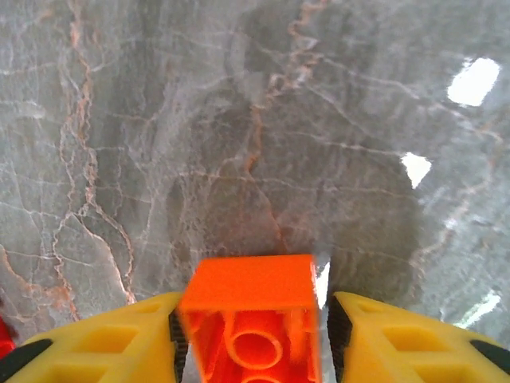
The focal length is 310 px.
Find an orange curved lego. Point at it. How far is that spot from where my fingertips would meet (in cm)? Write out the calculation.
Where the fingertips would meet: at (259, 306), depth ≈ 9.3 cm
Orange curved lego: at (249, 314), depth ≈ 7.5 cm
Ahead = object depth - fingertip depth = 7.5 - 9.3 = -1.8 cm
Right of the fingertips ≈ -0.3 cm
Down from the fingertips ≈ -0.5 cm
Distance = √(ahead² + right² + down²) = √((-1.8)² + (-0.3)² + (-0.5)²) = 1.9 cm
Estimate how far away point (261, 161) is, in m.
0.080
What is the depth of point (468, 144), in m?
0.072
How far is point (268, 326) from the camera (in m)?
0.073
